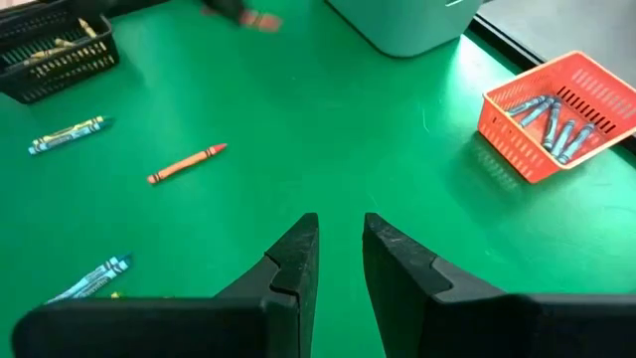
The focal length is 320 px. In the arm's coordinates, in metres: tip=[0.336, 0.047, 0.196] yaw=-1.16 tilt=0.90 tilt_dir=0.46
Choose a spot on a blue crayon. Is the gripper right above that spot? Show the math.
Blue crayon: at (577, 143)
Where the gripper would land: (340, 317)
Error right in the image: about 0.277 m
Error up in the image: about 0.179 m
Image right, in the arm's axes = (cos(yaw), sin(yaw)) = (cos(-1.16), sin(-1.16)) = (0.399, -0.917)
Image up, in the arm's axes = (-sin(yaw), cos(yaw)) = (0.917, 0.399)
Move = error right * image right + error up * image up = 0.277 * (0.399, -0.917) + 0.179 * (0.917, 0.399) = (0.275, -0.183) m
New position = tip + move = (0.336, 0.047) + (0.275, -0.183) = (0.611, -0.136) m
Distance to move = sqrt(0.275^2 + (-0.183)^2) = 0.330 m
Lined up (within 0.02 m)? 0.330 >= 0.02, so no
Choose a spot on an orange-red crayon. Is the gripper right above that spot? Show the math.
Orange-red crayon: at (202, 155)
Where the gripper would land: (340, 317)
Error right in the image: about -0.150 m
Error up in the image: about 0.168 m
Image right, in the arm's axes = (cos(yaw), sin(yaw)) = (cos(-1.16), sin(-1.16)) = (0.399, -0.917)
Image up, in the arm's axes = (-sin(yaw), cos(yaw)) = (0.917, 0.399)
Move = error right * image right + error up * image up = -0.150 * (0.399, -0.917) + 0.168 * (0.917, 0.399) = (0.094, 0.205) m
New position = tip + move = (0.336, 0.047) + (0.094, 0.205) = (0.430, 0.252) m
Distance to move = sqrt(0.094^2 + 0.205^2) = 0.226 m
Lined up (within 0.02 m)? 0.226 >= 0.02, so no
